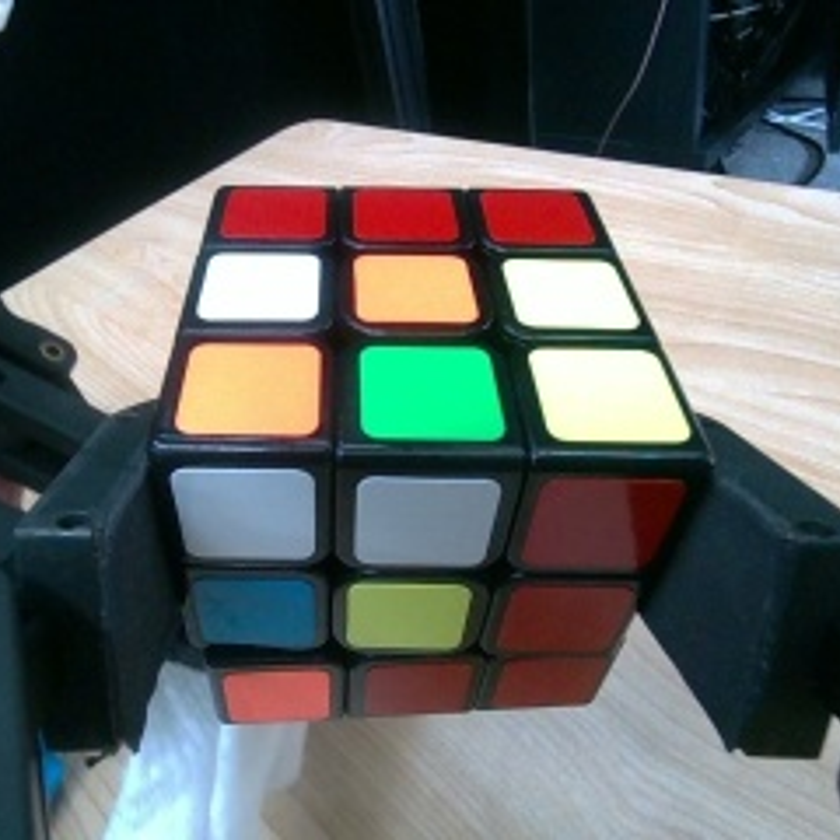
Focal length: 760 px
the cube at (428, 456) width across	5.5 centimetres
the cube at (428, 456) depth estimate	7.3 centimetres
